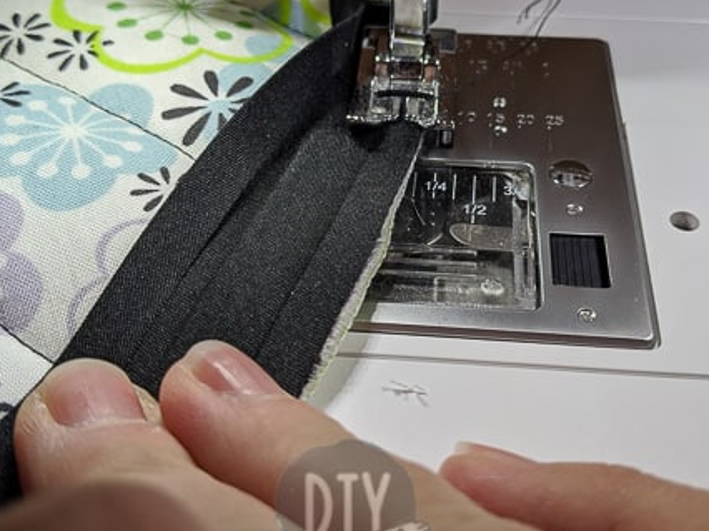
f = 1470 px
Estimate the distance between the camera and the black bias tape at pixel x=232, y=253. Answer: Looks like 0.230 metres.
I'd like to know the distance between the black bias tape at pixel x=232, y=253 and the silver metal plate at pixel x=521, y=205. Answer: Straight line: 0.052 metres.
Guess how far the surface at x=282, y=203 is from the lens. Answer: 0.238 metres or so.
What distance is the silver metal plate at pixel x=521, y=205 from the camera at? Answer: 0.250 metres or so.
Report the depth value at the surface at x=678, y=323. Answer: 0.233 metres from the camera.
